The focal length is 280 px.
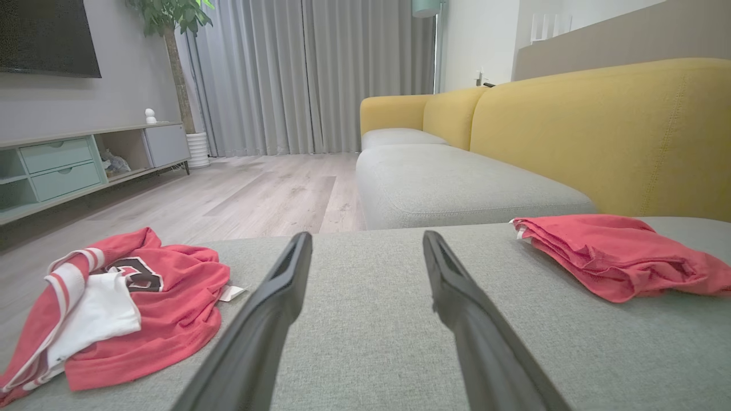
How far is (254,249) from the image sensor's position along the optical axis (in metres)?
0.43

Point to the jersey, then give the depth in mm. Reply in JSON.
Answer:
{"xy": [126, 297], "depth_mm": 245}

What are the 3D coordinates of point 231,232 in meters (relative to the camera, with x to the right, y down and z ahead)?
(-0.676, 0.074, 1.406)

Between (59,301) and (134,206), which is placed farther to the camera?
(134,206)

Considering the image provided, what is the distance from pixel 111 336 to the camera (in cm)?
22.7

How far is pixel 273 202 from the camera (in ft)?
6.06

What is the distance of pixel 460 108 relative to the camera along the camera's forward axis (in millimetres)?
1783

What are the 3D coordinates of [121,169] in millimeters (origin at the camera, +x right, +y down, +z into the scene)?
(-1867, -374, 2083)

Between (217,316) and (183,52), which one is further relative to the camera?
(183,52)

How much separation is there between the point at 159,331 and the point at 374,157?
1139mm

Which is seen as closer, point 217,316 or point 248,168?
point 217,316

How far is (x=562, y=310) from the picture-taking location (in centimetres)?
26.1

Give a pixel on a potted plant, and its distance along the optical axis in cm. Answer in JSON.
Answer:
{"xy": [176, 69], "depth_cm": 270.7}

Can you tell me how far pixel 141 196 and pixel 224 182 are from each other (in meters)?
0.60

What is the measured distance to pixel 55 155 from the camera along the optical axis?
57.01 inches

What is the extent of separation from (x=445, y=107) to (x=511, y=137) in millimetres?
978

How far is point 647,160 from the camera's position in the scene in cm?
63.0

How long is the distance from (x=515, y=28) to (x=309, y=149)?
104.25 inches

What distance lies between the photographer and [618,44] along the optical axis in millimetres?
1001

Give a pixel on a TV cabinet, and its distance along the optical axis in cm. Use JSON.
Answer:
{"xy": [74, 165], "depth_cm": 155.8}
